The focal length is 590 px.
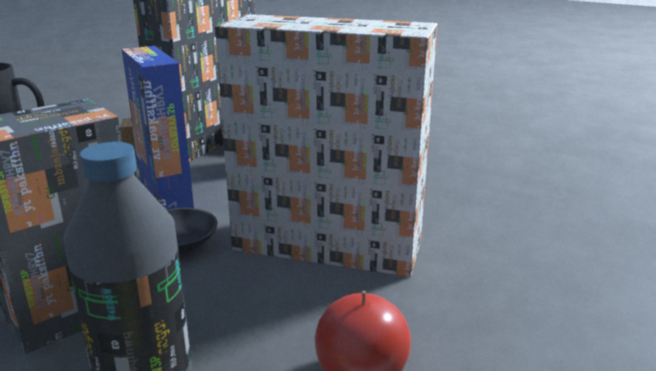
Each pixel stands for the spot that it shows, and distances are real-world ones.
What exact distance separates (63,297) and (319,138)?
0.780 feet

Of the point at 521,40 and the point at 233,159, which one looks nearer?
the point at 233,159

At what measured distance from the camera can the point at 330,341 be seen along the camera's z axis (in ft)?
1.28

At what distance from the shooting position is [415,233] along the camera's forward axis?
1.764ft

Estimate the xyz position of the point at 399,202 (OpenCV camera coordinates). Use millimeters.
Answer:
(62, 15, 513)

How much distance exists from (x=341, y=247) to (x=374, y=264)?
0.03 m

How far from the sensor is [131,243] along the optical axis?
346 millimetres

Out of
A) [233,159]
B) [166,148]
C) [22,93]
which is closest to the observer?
[233,159]

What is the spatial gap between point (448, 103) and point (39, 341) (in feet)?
2.54

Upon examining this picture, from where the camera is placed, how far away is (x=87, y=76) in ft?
3.96

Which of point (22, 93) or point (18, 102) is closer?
point (18, 102)

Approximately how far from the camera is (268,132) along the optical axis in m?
0.52

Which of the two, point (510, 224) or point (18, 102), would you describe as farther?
point (18, 102)

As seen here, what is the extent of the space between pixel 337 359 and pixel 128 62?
0.40m

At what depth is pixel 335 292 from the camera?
51.9 cm

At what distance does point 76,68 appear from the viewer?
1.27m

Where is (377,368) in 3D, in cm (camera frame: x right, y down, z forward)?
(3.2, 11.8, 38.2)

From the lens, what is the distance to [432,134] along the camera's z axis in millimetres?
889

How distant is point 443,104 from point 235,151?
580 millimetres

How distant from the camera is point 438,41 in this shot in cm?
154.1

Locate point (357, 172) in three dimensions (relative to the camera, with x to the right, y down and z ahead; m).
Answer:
(0.025, -0.011, 0.512)

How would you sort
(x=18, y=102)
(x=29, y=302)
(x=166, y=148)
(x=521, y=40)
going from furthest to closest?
1. (x=521, y=40)
2. (x=18, y=102)
3. (x=166, y=148)
4. (x=29, y=302)

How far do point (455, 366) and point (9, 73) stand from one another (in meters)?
0.72
